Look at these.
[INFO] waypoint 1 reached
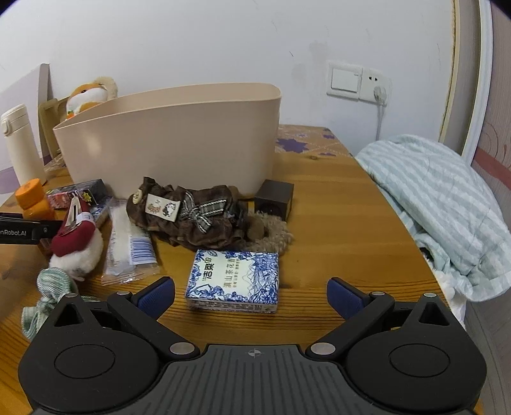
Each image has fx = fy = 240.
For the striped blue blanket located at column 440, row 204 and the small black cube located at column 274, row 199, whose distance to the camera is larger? The striped blue blanket.
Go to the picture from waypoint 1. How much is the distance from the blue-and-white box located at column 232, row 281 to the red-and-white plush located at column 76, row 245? About 0.136 m.
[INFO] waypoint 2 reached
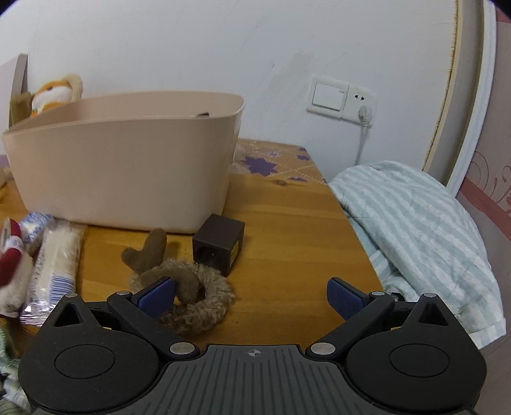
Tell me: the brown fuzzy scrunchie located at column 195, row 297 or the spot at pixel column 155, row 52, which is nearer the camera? The brown fuzzy scrunchie located at column 195, row 297.
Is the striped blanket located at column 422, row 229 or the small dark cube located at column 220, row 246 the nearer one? The small dark cube.
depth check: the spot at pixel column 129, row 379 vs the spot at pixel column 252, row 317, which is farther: The spot at pixel column 252, row 317.
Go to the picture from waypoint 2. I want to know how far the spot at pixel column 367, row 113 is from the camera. About 0.464 m.
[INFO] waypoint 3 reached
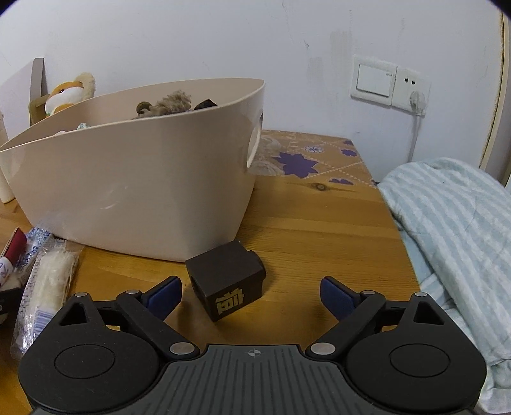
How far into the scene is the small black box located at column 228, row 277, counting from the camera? About 0.137 m.
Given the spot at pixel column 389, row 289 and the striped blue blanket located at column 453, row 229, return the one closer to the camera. The spot at pixel column 389, row 289.
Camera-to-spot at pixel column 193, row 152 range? About 0.114 m.
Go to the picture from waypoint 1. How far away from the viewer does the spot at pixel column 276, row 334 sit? About 0.153 m.
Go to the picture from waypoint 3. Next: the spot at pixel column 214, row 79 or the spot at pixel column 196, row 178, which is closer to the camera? The spot at pixel column 196, row 178.
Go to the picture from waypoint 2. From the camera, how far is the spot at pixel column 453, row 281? About 0.220 m.
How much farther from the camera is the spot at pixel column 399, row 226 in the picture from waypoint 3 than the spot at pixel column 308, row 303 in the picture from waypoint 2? 0.074 m.
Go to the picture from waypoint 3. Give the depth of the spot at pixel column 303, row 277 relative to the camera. About 0.178 m.
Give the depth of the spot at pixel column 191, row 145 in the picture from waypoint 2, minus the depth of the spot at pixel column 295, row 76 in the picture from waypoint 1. -0.316 m.
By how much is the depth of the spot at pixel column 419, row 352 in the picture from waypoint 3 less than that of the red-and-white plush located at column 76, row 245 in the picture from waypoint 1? 0.112 m.
